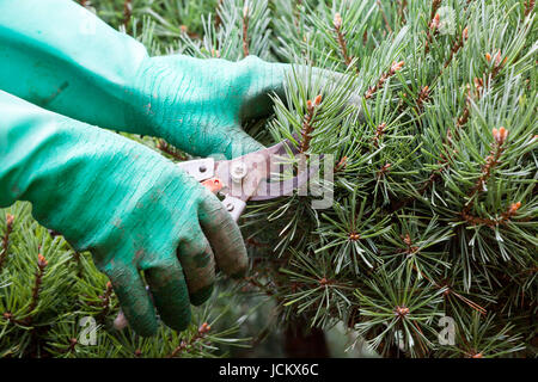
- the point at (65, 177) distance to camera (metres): 0.865
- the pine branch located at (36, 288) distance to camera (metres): 0.980
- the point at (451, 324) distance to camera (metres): 0.905
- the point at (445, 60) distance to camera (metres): 0.878
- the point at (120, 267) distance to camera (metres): 0.880
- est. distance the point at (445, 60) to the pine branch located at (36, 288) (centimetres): 45.9
